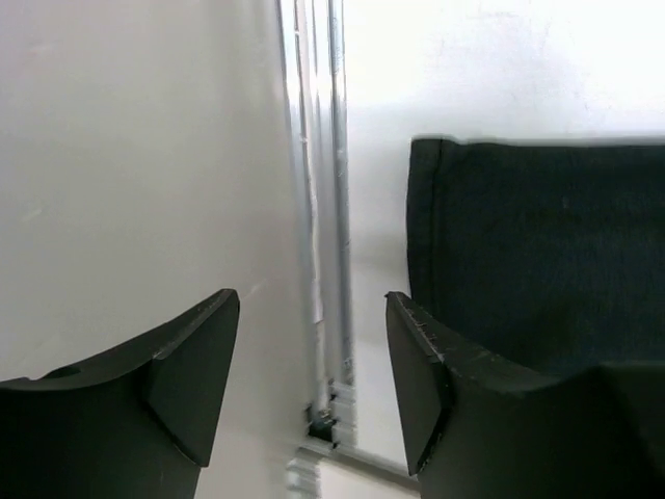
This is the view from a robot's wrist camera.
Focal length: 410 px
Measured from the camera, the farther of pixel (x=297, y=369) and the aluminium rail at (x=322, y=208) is pixel (x=297, y=369).
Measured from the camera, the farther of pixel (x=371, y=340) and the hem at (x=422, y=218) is pixel (x=371, y=340).
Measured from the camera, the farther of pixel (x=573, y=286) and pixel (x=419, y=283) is pixel (x=419, y=283).
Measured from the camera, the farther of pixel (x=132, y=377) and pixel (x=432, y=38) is pixel (x=432, y=38).
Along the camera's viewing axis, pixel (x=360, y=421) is 33 cm out.
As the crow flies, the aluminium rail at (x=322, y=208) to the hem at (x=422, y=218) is 8 cm.
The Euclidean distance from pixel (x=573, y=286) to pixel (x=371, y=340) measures 13 cm.
